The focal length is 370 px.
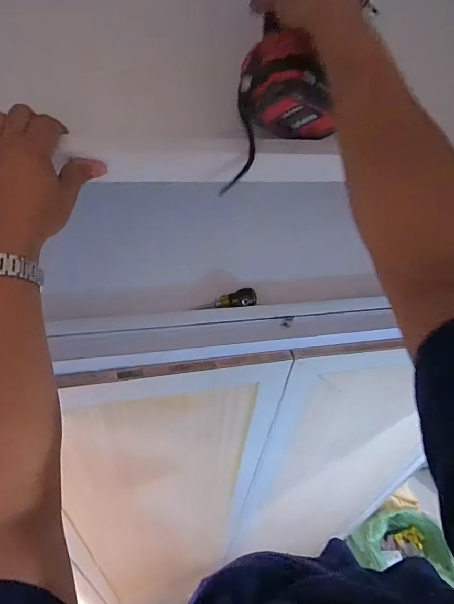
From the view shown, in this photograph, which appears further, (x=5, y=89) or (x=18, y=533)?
(x=5, y=89)

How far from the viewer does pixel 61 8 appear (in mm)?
463

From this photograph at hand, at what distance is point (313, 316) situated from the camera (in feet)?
1.87

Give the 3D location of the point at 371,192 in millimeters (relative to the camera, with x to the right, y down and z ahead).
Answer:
(118, -89, 304)

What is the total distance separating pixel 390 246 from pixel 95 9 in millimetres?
478

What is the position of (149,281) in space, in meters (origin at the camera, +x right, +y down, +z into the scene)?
(-0.122, -0.032, 0.583)

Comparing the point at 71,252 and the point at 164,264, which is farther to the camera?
the point at 164,264

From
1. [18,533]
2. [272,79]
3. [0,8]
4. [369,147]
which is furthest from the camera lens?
[0,8]

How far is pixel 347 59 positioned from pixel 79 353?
1.554 feet

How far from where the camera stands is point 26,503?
251mm

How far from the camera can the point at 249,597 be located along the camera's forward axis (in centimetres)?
36.5

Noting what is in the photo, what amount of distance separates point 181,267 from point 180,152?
0.17 m

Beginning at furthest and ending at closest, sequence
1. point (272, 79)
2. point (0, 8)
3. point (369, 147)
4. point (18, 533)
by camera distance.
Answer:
point (0, 8) → point (272, 79) → point (369, 147) → point (18, 533)

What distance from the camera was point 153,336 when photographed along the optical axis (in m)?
0.59

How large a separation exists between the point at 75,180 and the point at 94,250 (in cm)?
18.8

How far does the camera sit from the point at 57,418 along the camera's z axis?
0.30 meters

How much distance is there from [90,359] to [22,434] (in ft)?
0.91

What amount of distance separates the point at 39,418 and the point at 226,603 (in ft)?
0.88

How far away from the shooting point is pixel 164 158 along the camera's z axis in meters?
0.55

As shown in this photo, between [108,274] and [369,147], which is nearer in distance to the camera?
[369,147]

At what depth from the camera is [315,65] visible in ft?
1.10

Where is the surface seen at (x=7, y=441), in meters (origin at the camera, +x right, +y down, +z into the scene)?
(-0.154, 0.098, 0.261)

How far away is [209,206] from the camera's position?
0.56 meters
